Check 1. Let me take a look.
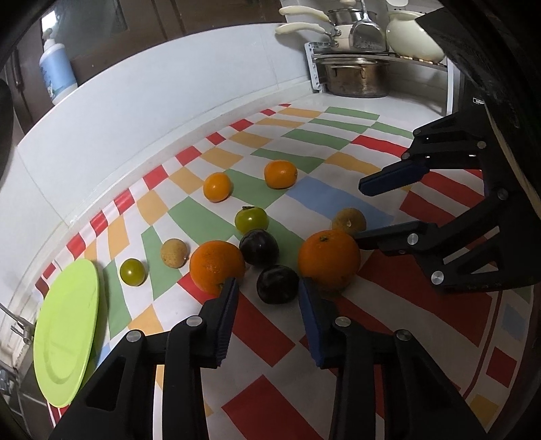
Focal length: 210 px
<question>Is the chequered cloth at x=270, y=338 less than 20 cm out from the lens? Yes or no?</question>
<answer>yes</answer>
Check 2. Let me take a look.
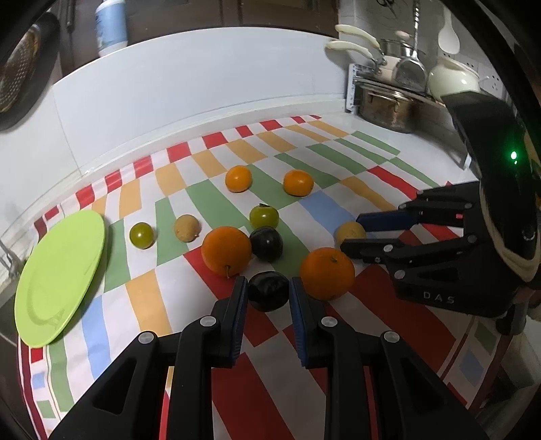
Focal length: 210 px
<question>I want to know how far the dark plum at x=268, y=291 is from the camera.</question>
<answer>12 cm</answer>
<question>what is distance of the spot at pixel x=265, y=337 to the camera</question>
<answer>13 cm</answer>
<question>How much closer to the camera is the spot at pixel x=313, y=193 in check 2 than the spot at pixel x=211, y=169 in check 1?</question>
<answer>6 cm</answer>
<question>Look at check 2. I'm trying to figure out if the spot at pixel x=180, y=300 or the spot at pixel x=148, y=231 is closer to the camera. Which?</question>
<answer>the spot at pixel x=180, y=300</answer>
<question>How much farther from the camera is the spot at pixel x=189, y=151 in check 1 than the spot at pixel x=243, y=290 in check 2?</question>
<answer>26 cm</answer>
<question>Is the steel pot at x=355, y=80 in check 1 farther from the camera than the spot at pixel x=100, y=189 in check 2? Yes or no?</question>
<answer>yes</answer>
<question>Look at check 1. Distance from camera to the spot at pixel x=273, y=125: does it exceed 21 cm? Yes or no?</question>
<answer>yes</answer>
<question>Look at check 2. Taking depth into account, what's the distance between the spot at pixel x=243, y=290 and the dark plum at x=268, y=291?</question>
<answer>2 cm</answer>
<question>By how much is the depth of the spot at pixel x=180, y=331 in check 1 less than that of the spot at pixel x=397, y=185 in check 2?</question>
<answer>19 cm</answer>
